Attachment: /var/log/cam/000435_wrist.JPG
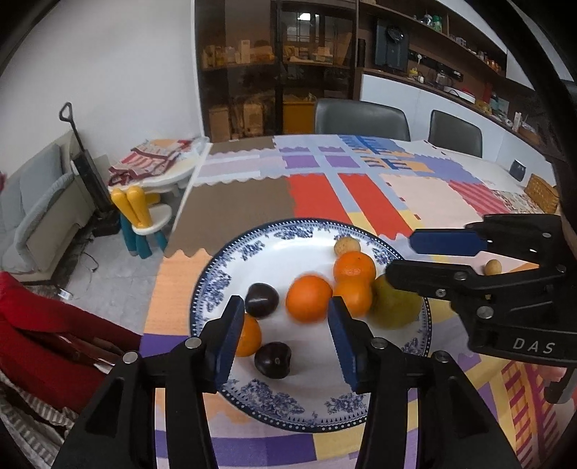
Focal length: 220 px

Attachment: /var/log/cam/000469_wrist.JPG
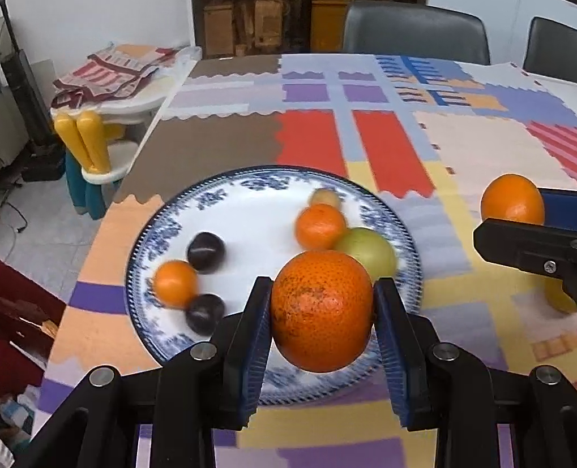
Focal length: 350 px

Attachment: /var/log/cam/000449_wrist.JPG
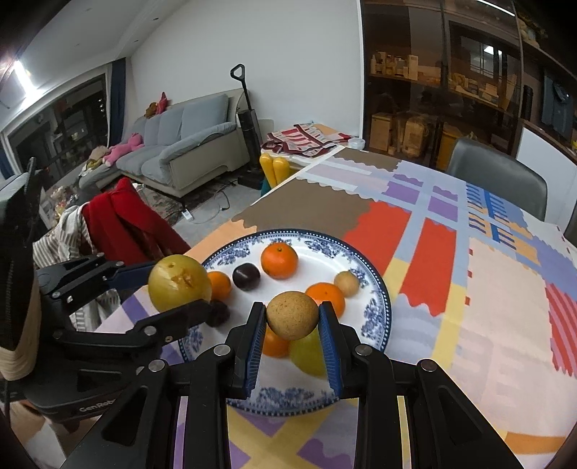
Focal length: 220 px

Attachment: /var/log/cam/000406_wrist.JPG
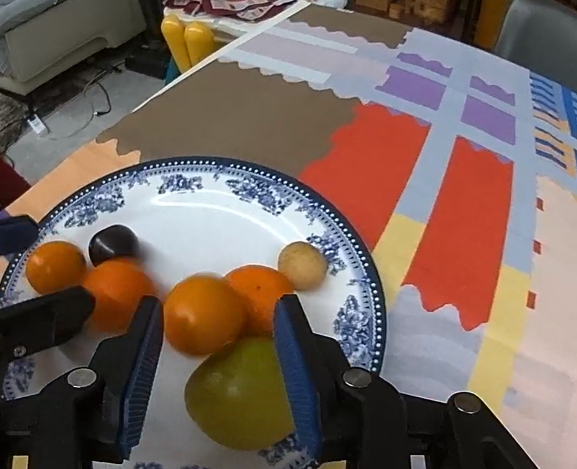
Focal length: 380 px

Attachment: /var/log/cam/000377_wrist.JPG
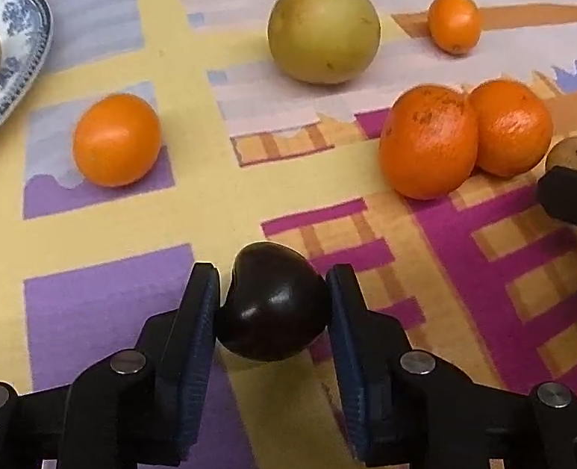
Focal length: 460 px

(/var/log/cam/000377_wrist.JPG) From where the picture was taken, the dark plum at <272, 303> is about 11 cm away.
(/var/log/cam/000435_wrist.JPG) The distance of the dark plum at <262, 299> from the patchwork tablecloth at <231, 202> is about 19 cm.
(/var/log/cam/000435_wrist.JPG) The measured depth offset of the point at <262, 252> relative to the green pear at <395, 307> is 9 cm.
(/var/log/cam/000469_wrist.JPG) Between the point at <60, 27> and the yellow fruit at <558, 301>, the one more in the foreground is the yellow fruit at <558, 301>.
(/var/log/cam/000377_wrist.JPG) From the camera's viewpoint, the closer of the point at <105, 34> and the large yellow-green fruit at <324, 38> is the large yellow-green fruit at <324, 38>.
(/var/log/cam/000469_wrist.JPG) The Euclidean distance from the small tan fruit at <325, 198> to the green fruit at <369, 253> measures 8 cm.
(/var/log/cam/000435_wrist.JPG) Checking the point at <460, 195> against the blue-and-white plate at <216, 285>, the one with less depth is the blue-and-white plate at <216, 285>.
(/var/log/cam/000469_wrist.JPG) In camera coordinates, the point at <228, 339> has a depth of 9 cm.
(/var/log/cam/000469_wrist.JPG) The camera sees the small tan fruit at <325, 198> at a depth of 28 cm.
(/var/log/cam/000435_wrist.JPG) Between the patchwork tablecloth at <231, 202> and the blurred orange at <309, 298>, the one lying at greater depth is the patchwork tablecloth.
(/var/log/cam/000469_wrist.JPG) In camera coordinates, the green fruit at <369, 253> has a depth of 21 cm.
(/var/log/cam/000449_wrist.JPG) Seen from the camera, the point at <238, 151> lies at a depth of 191 cm.
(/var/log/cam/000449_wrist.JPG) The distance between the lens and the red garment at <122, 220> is 37 cm.
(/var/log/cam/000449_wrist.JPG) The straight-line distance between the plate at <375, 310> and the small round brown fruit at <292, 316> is 13 cm.
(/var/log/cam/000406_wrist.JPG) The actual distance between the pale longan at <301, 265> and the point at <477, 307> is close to 12 cm.
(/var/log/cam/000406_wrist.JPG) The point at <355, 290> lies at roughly 20 cm from the camera.
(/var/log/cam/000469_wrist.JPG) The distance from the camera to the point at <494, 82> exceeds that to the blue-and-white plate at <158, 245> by 28 cm.
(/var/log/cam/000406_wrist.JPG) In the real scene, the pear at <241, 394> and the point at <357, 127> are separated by 25 cm, point to point.
